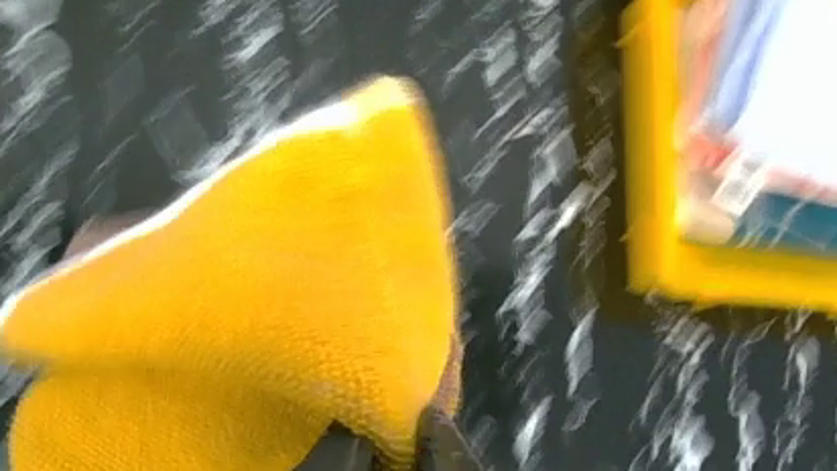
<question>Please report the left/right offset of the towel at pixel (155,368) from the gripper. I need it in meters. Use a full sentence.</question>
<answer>With respect to the gripper tips, the lateral displacement of the towel at pixel (155,368) is 0.048 m left.</answer>
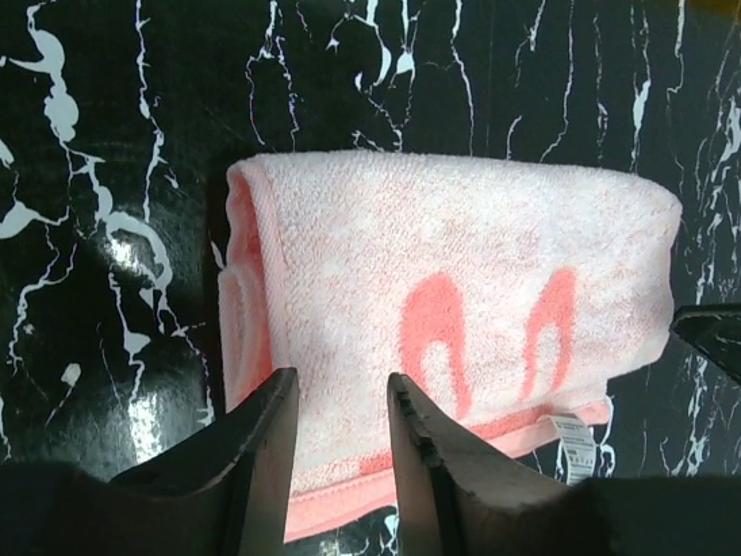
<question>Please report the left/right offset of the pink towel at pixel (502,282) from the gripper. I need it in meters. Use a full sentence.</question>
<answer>With respect to the gripper tips, the lateral displacement of the pink towel at pixel (502,282) is 0.067 m right.</answer>
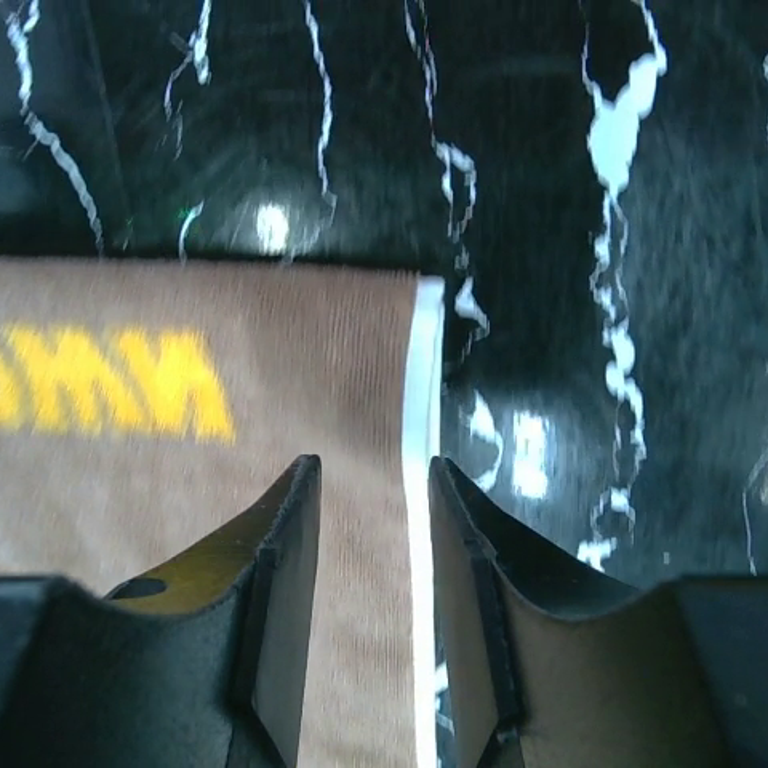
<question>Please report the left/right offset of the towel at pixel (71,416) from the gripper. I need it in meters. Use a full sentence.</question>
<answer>With respect to the gripper tips, the lateral displacement of the towel at pixel (71,416) is 0.091 m left.</answer>
